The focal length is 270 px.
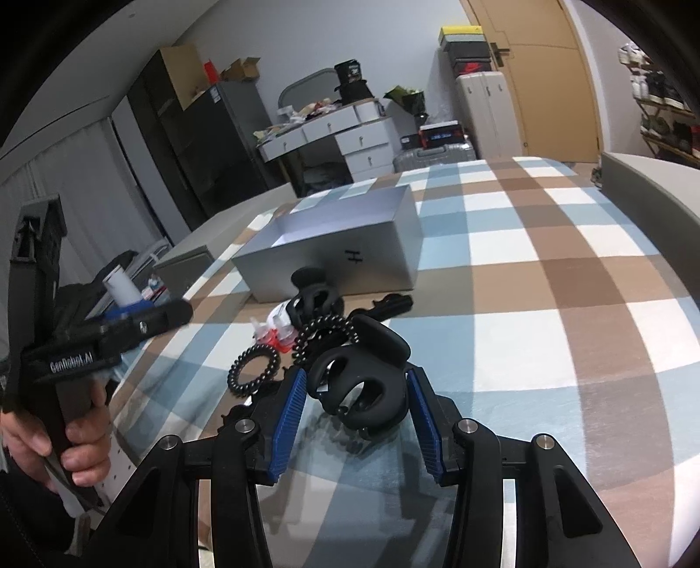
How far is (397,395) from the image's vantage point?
10.5cm

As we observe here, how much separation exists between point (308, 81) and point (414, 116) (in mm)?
918

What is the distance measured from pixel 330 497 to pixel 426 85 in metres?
2.27

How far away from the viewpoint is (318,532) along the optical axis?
0.10m

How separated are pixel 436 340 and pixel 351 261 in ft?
0.32

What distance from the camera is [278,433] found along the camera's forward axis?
0.07m

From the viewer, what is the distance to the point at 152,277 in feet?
3.62

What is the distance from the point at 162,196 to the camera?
2287 millimetres

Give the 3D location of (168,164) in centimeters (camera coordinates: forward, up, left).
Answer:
(200.4, 144.7, 196.1)

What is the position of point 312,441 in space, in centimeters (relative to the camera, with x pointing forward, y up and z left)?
(14.7, -8.3, 2.7)

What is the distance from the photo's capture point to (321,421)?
6.15 inches

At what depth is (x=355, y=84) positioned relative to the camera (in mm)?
1322

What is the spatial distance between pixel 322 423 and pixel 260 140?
7.289ft

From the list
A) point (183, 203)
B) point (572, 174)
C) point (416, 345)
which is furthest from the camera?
point (183, 203)

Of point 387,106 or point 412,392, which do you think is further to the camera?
point 387,106

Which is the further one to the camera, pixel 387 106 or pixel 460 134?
pixel 387 106

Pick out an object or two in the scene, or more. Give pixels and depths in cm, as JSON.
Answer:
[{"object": "checked cloth", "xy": [547, 285], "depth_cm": 17.3}]

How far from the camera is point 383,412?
0.330 ft
